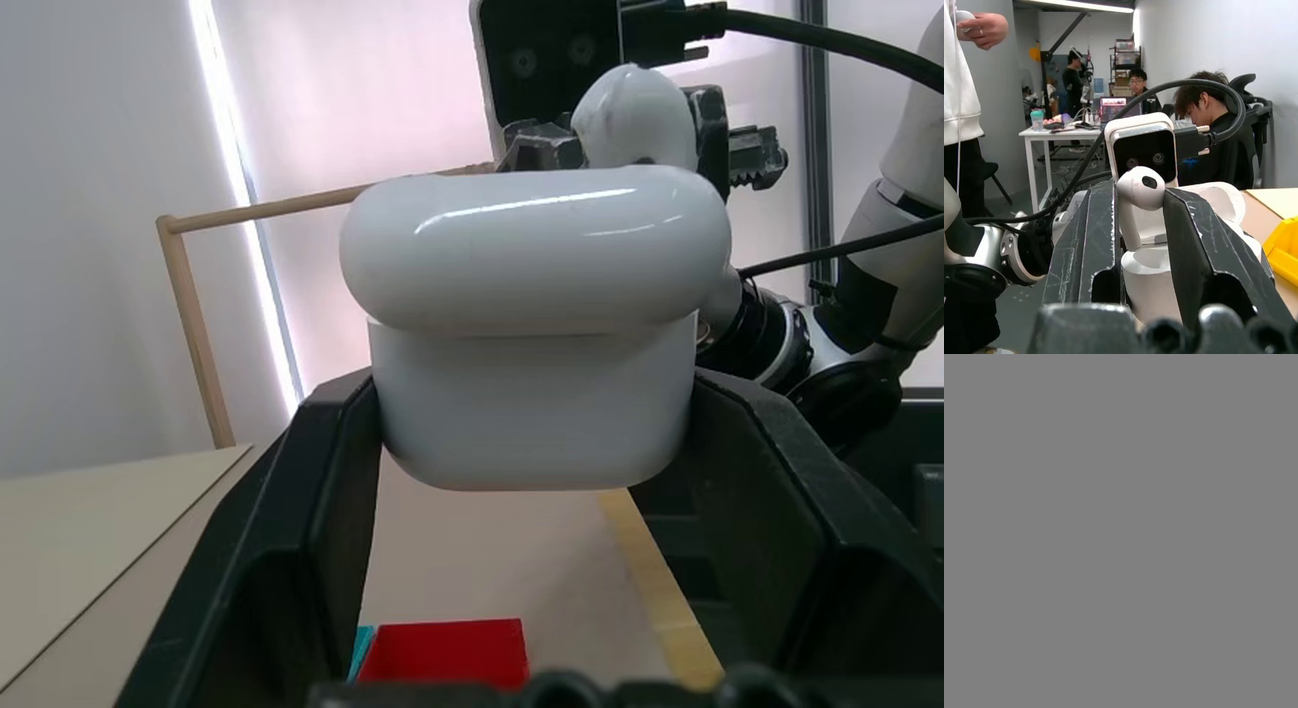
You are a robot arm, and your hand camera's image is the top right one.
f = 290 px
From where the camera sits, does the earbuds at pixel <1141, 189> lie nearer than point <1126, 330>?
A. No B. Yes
A.
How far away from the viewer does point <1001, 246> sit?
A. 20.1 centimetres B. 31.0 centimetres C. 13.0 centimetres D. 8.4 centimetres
B.
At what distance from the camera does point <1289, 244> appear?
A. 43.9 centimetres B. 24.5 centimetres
A.
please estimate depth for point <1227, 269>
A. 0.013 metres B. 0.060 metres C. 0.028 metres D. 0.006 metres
B.
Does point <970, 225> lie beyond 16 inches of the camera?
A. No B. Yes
A.
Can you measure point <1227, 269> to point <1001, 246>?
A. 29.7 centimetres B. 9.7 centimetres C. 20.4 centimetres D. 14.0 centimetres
A.
